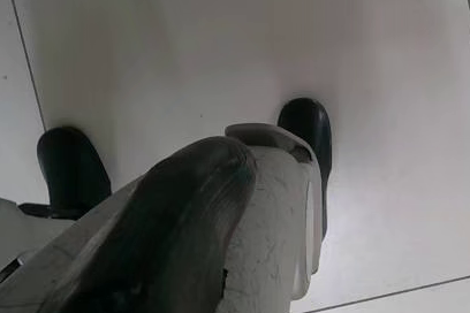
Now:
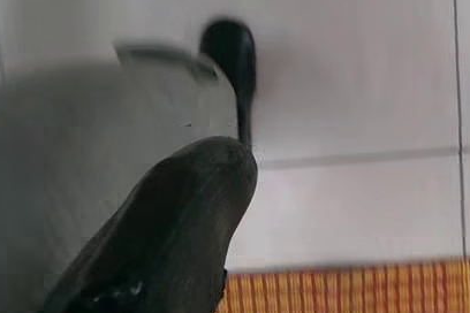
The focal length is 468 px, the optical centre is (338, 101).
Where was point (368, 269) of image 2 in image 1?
out of view
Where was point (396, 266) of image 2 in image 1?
out of view
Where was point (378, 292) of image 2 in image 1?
out of view
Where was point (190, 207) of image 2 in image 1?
on the gripper
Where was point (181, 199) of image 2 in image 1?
on the gripper
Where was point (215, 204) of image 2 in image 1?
on the gripper
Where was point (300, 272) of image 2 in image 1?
out of view
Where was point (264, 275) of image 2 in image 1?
out of view
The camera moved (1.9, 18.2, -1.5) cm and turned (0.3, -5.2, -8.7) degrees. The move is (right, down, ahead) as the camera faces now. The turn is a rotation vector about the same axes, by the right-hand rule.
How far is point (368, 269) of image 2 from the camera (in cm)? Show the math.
Same point in image 1: out of view, so can't triangulate
Depth by eye ≈ 62.0 cm
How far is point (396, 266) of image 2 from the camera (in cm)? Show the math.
Same point in image 1: out of view, so can't triangulate
Depth by eye ≈ 62.0 cm
